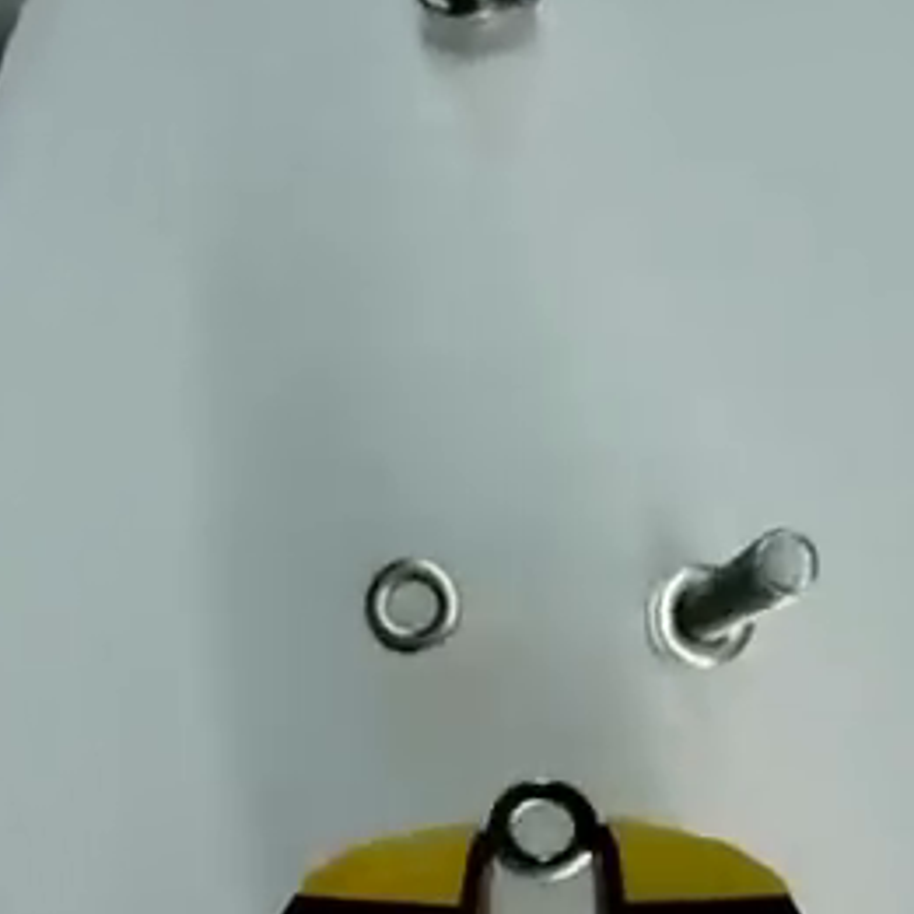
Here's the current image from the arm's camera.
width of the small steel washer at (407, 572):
1.9 cm
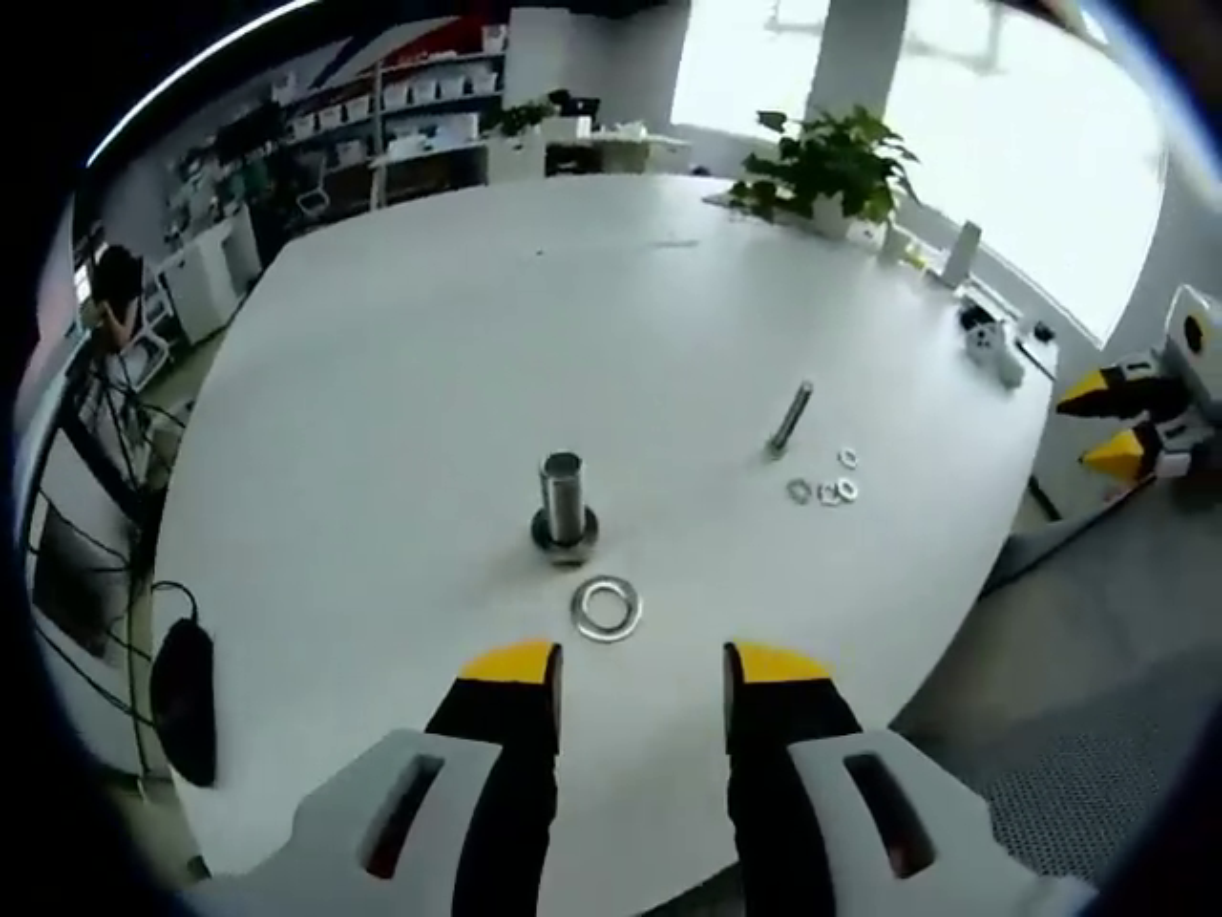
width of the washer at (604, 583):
3.6 cm
